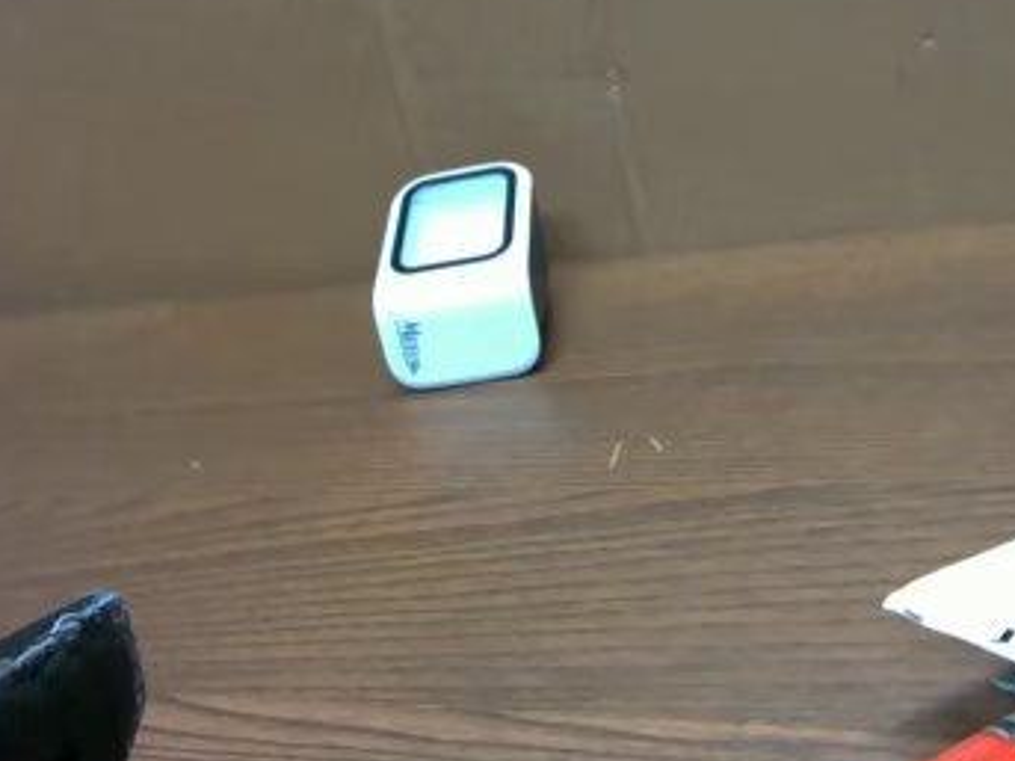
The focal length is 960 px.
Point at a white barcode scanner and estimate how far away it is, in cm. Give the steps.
Location: (460, 300)
Edge pixels: (373, 290), (543, 263)
Apparent span = √((543 − 373)² + (290 − 263)²) = 172 px
Physical span ≈ 9.5 cm
Distance = focal length × physical span / apparent span = 960 × 9.5 / 172 = 53.0 cm
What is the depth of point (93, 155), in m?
0.752
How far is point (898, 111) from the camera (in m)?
0.578
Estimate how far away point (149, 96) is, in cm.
71.3
